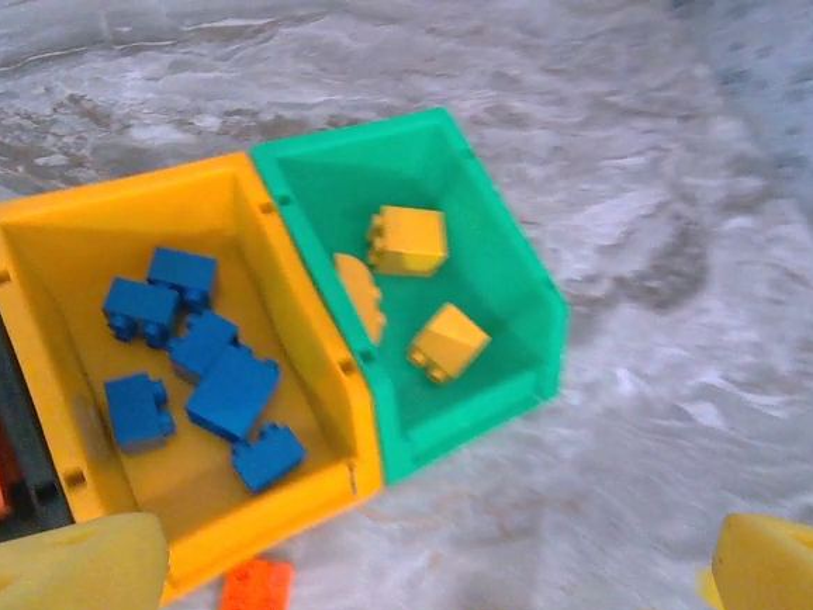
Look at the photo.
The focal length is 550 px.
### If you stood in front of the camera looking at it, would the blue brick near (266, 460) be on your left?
No

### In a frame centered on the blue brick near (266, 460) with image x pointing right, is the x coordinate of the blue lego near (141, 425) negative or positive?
Negative

